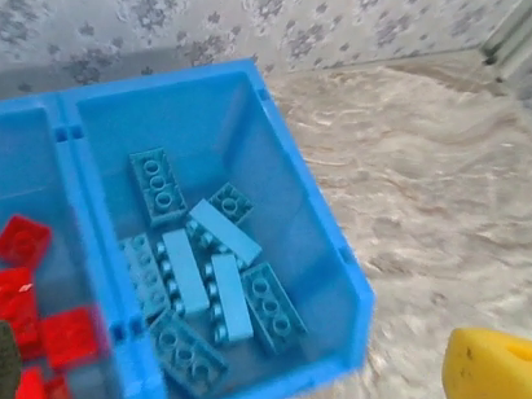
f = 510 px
sensor-to-light blue lego near <280, 327> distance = 39.6 cm
the bright blue bin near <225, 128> depth from viewpoint = 44.9 cm
the light blue lego near <280, 327> side-to-side offset from the fingertips = 4.4 cm to the right
the bright blue bin lateral offset from jaws = 0.1 cm to the right
